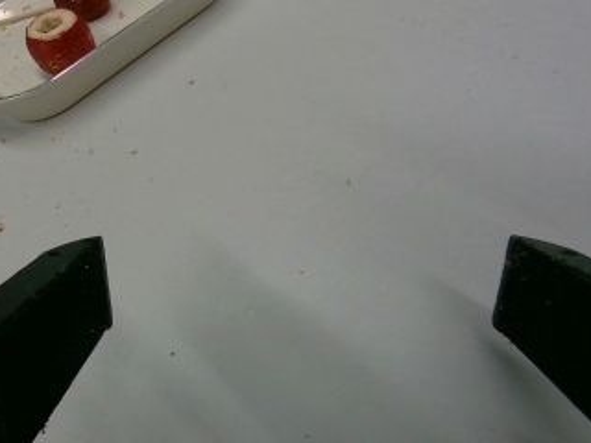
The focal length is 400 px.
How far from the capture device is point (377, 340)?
10.8cm

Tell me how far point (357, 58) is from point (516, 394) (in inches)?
5.39

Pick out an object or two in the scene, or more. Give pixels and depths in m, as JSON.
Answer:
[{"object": "red fruit", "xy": [60, 41], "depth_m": 0.175}, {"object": "tray", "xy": [82, 76], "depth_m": 0.171}]

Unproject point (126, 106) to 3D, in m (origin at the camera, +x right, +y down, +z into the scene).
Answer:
(-0.077, -0.052, 0.175)

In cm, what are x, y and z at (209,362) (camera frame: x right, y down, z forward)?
(-2.4, 3.9, 10.9)

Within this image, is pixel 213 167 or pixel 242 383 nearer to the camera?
pixel 242 383

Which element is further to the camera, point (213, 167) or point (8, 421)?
point (213, 167)

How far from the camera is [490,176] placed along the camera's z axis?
13.3cm

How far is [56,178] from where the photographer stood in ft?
0.508

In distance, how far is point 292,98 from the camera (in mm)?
165

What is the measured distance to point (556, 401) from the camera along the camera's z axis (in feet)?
0.317

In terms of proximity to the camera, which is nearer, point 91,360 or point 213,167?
point 91,360

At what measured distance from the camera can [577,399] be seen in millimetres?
69

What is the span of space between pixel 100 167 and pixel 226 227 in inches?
2.54

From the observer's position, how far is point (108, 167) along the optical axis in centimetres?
15.5

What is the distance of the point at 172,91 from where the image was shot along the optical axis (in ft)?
0.581

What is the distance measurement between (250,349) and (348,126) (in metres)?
0.089
